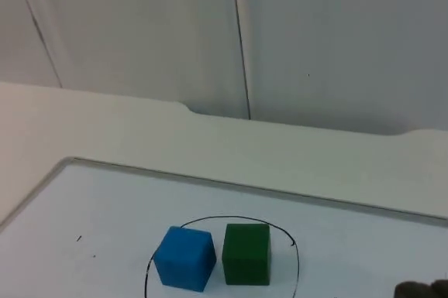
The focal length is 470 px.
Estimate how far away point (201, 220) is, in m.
0.616
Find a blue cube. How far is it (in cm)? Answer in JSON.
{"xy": [184, 258], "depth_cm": 49.8}
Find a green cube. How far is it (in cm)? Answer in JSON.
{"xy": [246, 241], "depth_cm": 50.6}
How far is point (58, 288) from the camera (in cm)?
55.0
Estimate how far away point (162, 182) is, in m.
0.685
